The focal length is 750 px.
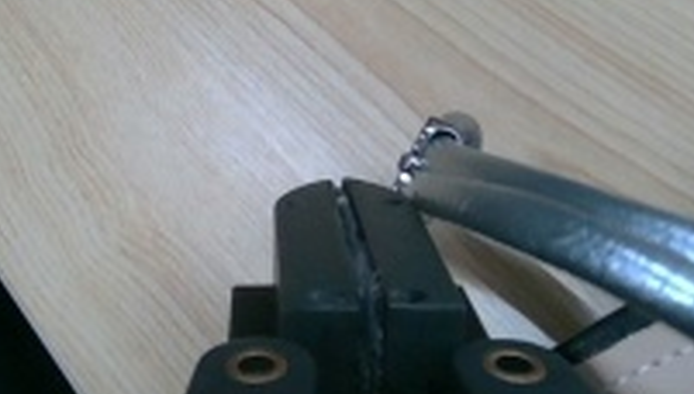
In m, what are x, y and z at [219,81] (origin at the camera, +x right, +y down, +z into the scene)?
(-0.029, -0.026, 0.169)

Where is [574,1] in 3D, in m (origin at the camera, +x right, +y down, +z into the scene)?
(0.052, -0.045, 0.177)

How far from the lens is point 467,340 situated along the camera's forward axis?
0.08 m

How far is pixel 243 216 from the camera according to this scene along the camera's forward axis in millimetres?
154

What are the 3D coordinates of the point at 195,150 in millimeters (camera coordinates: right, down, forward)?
(-33, -10, 161)

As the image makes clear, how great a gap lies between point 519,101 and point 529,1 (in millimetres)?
28

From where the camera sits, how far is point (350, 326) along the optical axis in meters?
0.08

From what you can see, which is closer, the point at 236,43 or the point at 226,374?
the point at 226,374

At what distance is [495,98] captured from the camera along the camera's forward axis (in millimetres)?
166

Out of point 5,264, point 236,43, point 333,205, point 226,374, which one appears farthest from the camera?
point 236,43

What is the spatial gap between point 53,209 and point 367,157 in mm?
68

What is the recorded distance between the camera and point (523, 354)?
0.07 metres

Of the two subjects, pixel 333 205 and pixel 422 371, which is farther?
pixel 333 205

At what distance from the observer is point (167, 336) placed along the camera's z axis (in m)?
0.14

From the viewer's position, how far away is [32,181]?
159 mm

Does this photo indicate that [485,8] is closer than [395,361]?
No

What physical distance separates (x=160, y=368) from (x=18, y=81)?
3.14 inches

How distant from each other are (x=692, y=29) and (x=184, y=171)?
116 millimetres

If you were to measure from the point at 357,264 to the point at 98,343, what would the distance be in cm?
7.6

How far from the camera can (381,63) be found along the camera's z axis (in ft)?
0.56

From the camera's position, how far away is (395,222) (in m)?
0.10

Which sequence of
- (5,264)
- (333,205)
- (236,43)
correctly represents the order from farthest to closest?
(236,43) > (5,264) > (333,205)

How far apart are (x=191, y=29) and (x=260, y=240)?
0.191 ft
